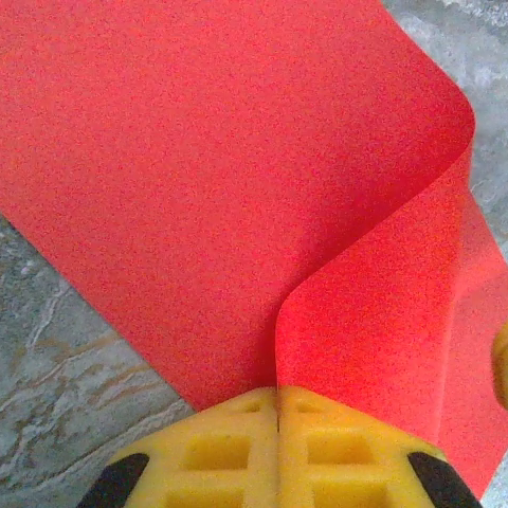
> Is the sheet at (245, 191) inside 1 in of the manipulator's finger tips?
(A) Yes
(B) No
(B)
